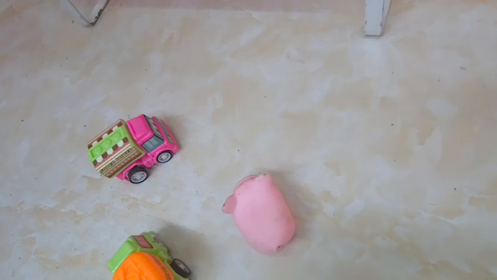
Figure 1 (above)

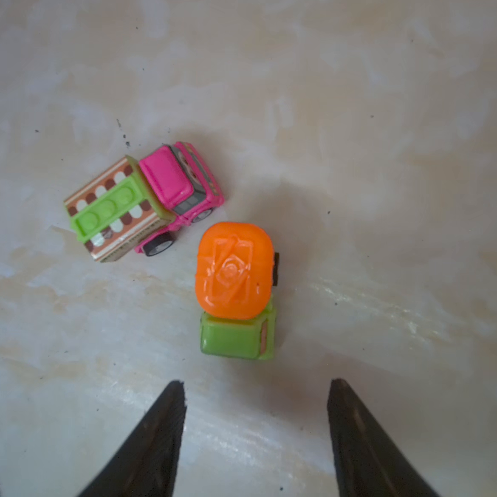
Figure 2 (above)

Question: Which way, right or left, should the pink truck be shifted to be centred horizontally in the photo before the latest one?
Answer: right

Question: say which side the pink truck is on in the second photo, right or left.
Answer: left

